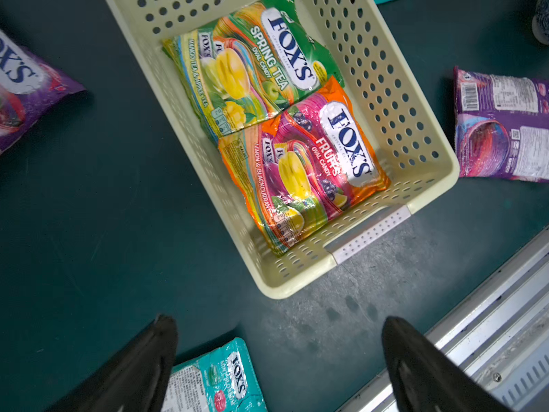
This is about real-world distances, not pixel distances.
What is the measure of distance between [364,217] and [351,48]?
0.573 ft

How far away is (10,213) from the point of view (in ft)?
0.811

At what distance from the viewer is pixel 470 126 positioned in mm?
279

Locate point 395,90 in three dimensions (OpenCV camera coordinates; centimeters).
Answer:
(12.0, -10.8, 22.4)

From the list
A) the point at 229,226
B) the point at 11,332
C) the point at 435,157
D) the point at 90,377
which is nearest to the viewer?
the point at 90,377

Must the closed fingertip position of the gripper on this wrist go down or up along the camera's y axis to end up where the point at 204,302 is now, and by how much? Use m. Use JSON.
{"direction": "down", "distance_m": 0.053}

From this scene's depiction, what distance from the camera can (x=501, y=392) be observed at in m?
0.287

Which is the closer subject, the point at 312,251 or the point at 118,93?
the point at 312,251

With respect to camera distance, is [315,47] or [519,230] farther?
[519,230]

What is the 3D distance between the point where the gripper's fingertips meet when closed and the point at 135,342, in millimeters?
52

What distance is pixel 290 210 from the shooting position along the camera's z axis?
0.823 feet

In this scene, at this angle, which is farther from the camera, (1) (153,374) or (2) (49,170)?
(2) (49,170)

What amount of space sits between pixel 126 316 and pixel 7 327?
114 mm

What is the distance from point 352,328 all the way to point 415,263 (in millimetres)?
108

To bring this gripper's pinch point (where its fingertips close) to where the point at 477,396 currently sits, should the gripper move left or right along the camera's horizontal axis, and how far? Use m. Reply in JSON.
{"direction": "right", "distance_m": 0.048}

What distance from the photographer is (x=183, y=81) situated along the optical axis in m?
0.253

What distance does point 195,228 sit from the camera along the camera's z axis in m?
0.264

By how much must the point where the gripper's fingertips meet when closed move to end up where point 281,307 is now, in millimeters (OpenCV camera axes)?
(6, 62, 173)

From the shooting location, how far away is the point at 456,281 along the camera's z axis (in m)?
0.290

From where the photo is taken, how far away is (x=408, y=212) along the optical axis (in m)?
0.199

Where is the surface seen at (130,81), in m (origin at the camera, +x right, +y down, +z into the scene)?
(-0.163, -0.132, 0.261)

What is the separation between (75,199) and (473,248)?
47.7 cm

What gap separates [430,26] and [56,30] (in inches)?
17.88

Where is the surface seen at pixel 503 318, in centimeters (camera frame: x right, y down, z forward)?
(29.6, 13.6, 29.5)

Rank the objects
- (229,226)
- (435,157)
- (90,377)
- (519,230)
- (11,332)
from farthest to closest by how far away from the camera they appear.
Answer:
(519,230)
(11,332)
(435,157)
(229,226)
(90,377)

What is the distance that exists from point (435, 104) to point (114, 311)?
44.9cm

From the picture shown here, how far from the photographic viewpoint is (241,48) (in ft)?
0.832
